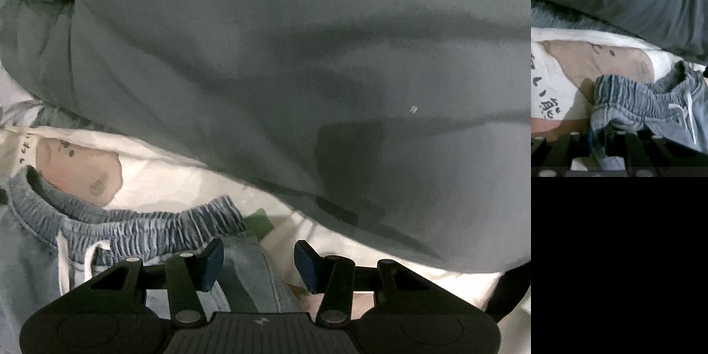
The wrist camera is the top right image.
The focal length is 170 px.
- Based on this photo, what's the distance between pixel (x=631, y=28) and pixel (x=534, y=74)? Use cm. Reply in plain English.
- Best guess: 18.1 cm.
- Quick one: pixel (x=607, y=120) or pixel (x=631, y=28), which is farther out from the camera? Reply in plain English.
- Pixel (x=631, y=28).
- How much distance separates the camera from pixel (x=644, y=174)? Use cm. Reply in plain English.
- Estimated at 6.0 cm.
